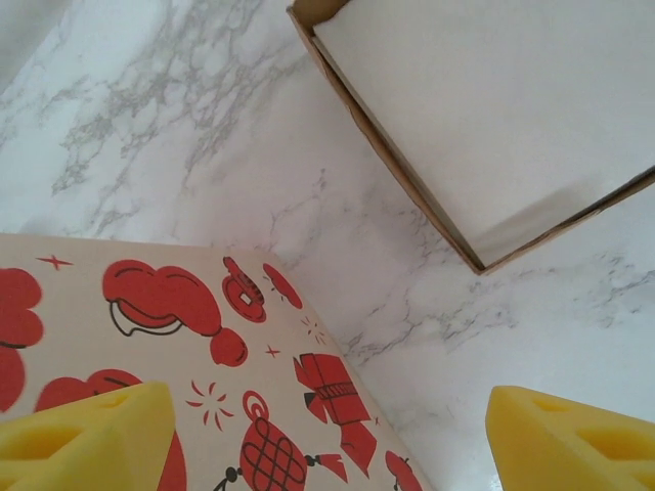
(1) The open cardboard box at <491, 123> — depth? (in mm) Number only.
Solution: 225
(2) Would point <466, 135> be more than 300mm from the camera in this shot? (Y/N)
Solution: N
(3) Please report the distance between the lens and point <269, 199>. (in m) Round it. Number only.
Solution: 0.32
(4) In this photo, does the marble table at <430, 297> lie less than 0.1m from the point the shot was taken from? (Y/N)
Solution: N
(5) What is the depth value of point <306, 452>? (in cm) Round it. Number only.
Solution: 19
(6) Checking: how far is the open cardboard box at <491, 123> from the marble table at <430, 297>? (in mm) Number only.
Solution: 112
